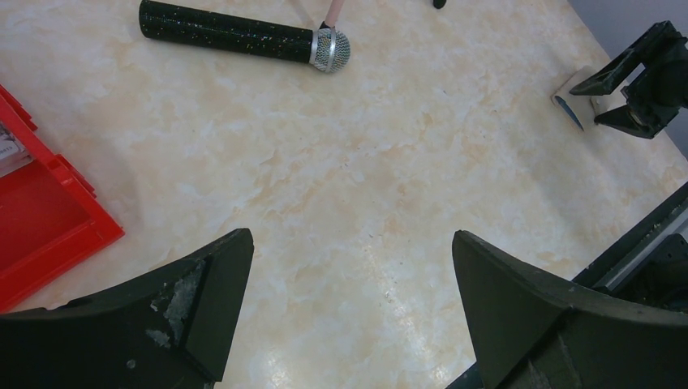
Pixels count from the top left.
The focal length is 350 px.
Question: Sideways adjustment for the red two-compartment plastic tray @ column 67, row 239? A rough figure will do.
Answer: Left 0.22 metres

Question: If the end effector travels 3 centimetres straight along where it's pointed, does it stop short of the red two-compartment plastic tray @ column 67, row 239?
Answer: Yes

